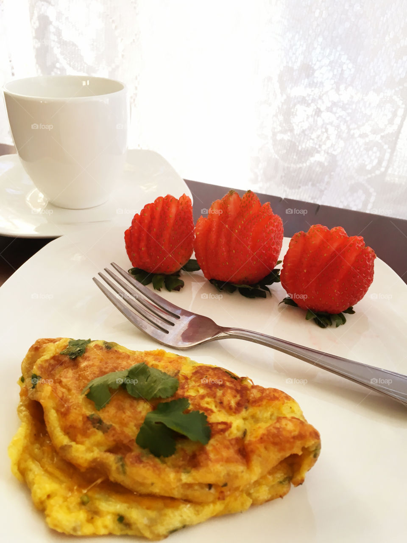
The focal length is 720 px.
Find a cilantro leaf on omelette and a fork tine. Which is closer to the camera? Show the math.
Cilantro leaf on omelette: pixel (133, 384), depth: about 26.4 cm
Fork tine: pixel (132, 315), depth: about 32.1 cm
Compare the depths: 26.4 < 32.1
Answer: cilantro leaf on omelette
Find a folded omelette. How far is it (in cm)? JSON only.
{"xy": [126, 472], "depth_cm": 24.4}
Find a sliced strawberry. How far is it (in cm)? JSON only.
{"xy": [327, 270], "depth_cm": 32.5}
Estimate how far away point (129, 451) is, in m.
0.250
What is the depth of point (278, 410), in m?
0.261
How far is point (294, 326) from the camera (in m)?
0.326
